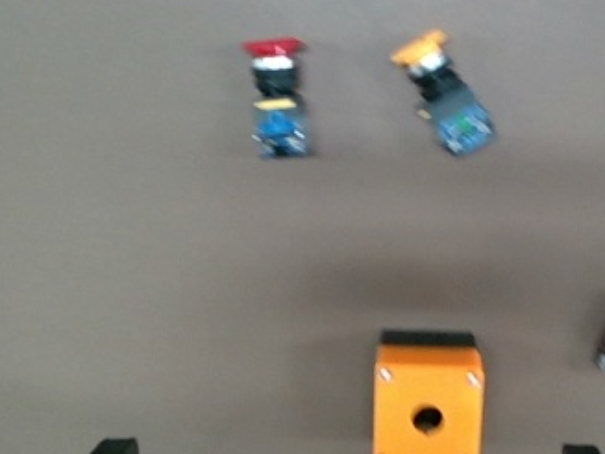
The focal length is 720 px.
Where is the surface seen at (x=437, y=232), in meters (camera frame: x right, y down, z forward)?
(0.099, 0.004, 0.517)

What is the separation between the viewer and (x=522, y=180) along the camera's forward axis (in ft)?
1.631

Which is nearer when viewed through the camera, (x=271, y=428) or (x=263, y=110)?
(x=263, y=110)

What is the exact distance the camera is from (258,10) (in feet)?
1.625

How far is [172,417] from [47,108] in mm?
254

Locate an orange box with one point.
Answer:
(428, 403)

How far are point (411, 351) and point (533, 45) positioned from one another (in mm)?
231

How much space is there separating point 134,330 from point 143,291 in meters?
0.033

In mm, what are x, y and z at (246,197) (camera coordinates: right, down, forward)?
(-39, -22, 532)

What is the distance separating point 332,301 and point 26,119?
0.256 metres

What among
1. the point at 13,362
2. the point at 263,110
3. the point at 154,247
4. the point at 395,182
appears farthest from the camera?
the point at 13,362

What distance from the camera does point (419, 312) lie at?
1.757ft

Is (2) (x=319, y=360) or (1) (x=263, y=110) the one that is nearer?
(1) (x=263, y=110)

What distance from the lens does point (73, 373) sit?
59.2 cm

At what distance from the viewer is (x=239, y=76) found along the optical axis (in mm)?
509

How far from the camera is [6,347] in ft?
1.950

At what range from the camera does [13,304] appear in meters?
0.584

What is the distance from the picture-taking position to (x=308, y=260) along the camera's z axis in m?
0.538
